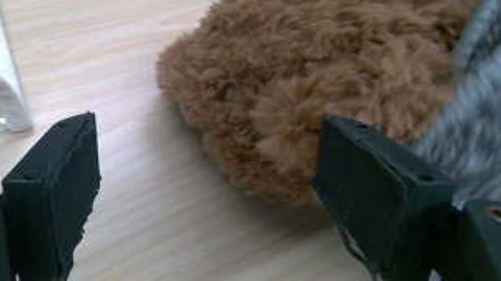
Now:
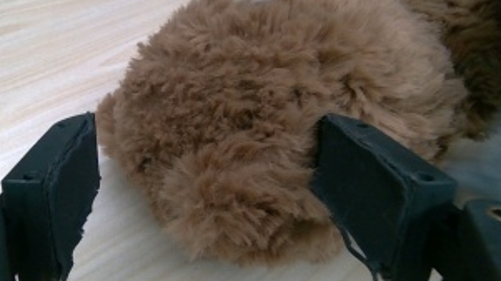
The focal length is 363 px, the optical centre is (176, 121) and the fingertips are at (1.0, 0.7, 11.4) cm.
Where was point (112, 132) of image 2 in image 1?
[182, 70]
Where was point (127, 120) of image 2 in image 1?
[213, 49]
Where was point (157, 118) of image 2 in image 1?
[249, 45]
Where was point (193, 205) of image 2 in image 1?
[292, 126]
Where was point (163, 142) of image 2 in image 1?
[255, 66]
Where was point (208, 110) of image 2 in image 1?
[306, 36]
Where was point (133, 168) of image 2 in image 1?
[212, 96]
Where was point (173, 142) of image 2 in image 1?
[265, 65]
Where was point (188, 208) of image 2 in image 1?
[286, 128]
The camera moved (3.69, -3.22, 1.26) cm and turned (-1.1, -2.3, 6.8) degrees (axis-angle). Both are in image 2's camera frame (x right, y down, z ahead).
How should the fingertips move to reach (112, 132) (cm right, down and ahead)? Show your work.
Same point in image 1: (182, 70)
Lens distortion: small
Corrected for the turn = (182, 70) rotated by (1.1, 2.3, -6.8) degrees = (190, 62)
Shift in x = 190 − 112 = 78 px
Pixels from centre = 190 − 176 = 14 px
Depth = (focal length × move right − pixels from centre × move ahead) ÷ shift = (363 × 3.69 − 14 × 1.26) ÷ 78 = (1339.47 − 17.64) ÷ 78 = 1321.83 ÷ 78 = 16.9 cm
Right of the camera = (x − centre x) × depth ÷ focal length = (112 − 176) × 16.9 ÷ 363 = -3.0 cm
Down from the camera = (y − centre y) × depth ÷ focal length = (132 − 121) × 16.9 ÷ 363 = 0.5 cm
From the fingertips = (right, down, depth) − fingertips = (-3.0, 0.5, 16.9) − (1.0, 0.7, 11.4) = (-4.0, -0.2, 5.5) cm
Would the fingertips close on that exact spot? no
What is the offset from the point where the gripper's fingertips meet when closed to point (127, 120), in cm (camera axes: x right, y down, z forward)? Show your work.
Same point in image 1: (213, 49)
Lens distortion: small
Corrected for the turn = (213, 49) rotated by (1.1, 2.3, -6.8) degrees = (219, 37)
Shift in x = 219 − 127 = 92 px
Pixels from centre = 219 − 176 = 43 px
Depth = (focal length × move right − pixels from centre × move ahead) ÷ shift = (363 × 3.69 − 43 × 1.26) ÷ 92 = (1339.47 − 54.18) ÷ 92 = 1285.29 ÷ 92 = 14.0 cm
Right of the camera = (x − centre x) × depth ÷ focal length = (127 − 176) × 14.0 ÷ 363 = -1.9 cm
Down from the camera = (y − centre y) × depth ÷ focal length = (120 − 121) × 14.0 ÷ 363 = 0.0 cm
From the fingertips = (right, down, depth) − fingertips = (-1.9, 0.0, 14.0) − (1.0, 0.7, 11.4) = (-2.9, -0.7, 2.6) cm
Would the fingertips close on that exact spot? no
